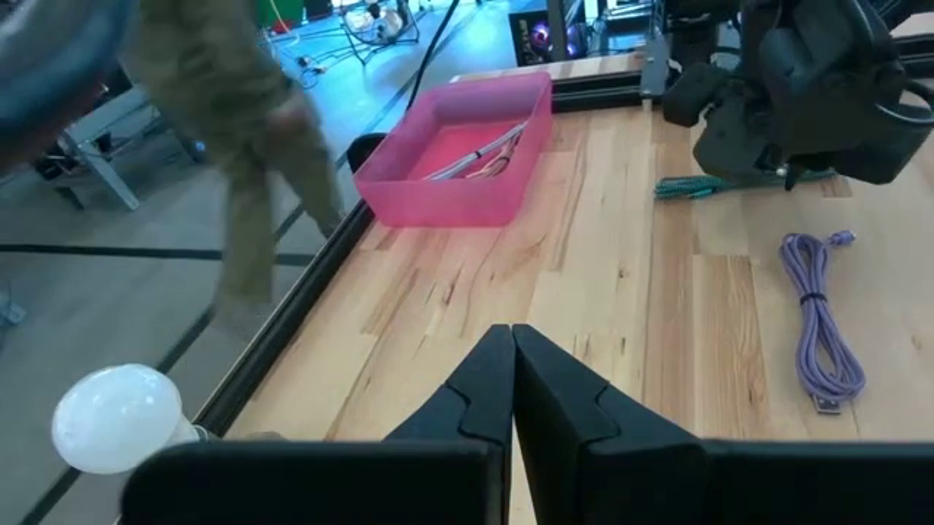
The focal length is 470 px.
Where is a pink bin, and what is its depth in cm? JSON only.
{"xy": [464, 114], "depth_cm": 71.3}
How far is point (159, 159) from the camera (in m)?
3.44
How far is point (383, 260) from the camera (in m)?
0.53
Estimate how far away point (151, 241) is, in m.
2.50
